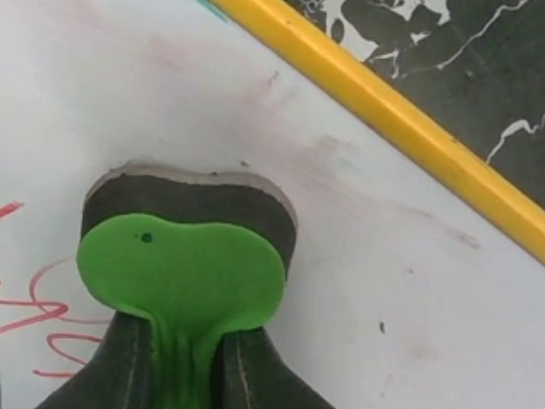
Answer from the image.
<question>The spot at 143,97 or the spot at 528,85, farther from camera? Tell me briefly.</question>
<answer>It would be the spot at 528,85.</answer>
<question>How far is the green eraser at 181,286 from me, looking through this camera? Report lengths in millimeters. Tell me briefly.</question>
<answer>Maybe 121 millimeters.</answer>
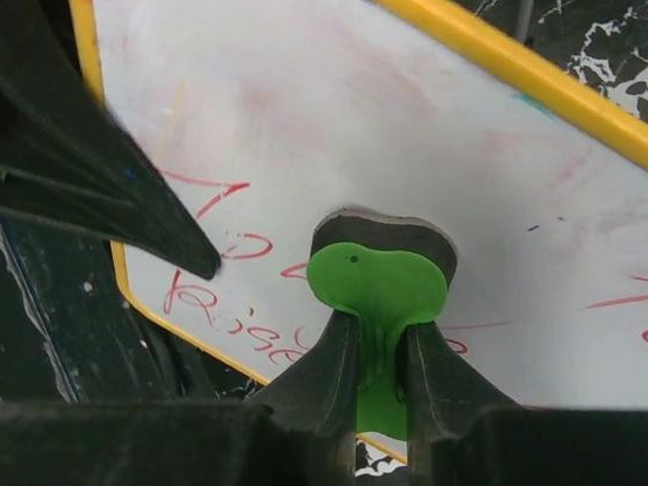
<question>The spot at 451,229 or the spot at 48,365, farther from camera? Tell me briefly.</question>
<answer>It would be the spot at 48,365.</answer>
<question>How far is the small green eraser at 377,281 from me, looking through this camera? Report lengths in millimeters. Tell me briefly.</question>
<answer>Maybe 121 millimeters.</answer>
